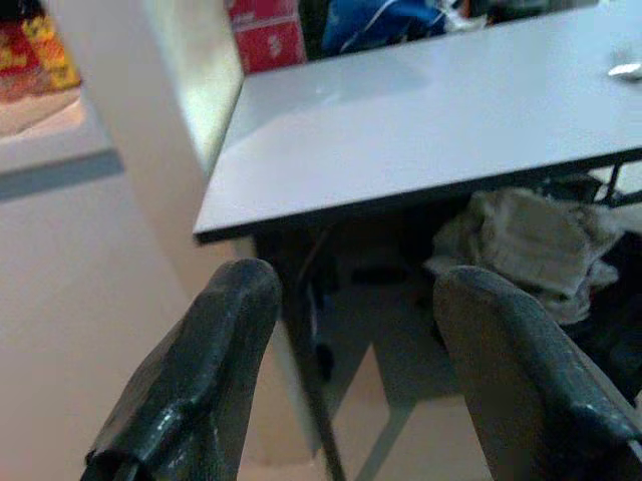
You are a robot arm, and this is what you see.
**Question:** Does the camera see the point at <517, 226> at a greater distance than the point at <563, 370>?
A) Yes
B) No
**Answer:** A)

**Question:** How far away from the viewer does the point at <484, 435> sit?
A) 8.4 centimetres
B) 4.4 centimetres
C) 2.3 centimetres
**Answer:** A)

**Question:** For the point at <270, 447> and the point at <607, 385>, how much farther from the camera is the first?
A) 78.0 centimetres
B) 159.3 centimetres
**Answer:** A)

**Question:** What is the depth value of the point at <200, 231>?
A) 25.4 centimetres
B) 36.9 centimetres
**Answer:** B)

**Question:** What depth does the camera see the point at <308, 39> at?
A) 106.2 centimetres
B) 31.3 centimetres
C) 70.7 centimetres
D) 47.0 centimetres
**Answer:** A)

